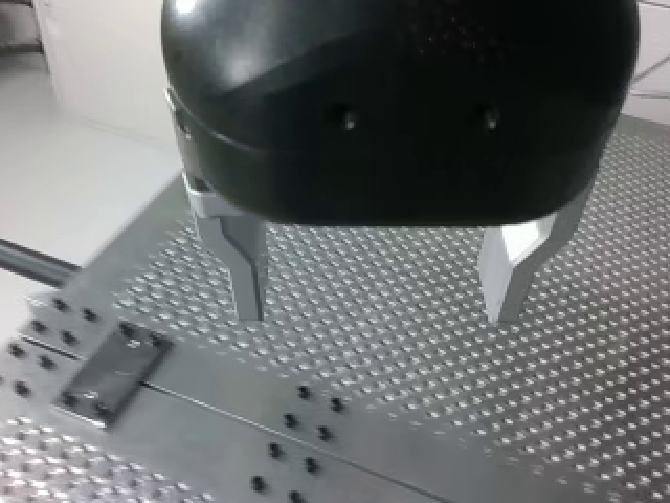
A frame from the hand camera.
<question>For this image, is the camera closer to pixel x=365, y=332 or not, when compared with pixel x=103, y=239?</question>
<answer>yes</answer>
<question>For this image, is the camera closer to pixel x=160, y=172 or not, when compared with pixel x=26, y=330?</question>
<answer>no</answer>
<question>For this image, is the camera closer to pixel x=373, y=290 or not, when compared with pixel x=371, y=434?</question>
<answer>no</answer>
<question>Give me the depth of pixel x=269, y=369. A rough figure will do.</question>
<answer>553 millimetres</answer>
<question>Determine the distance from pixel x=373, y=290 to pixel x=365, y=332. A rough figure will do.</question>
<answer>58 millimetres</answer>
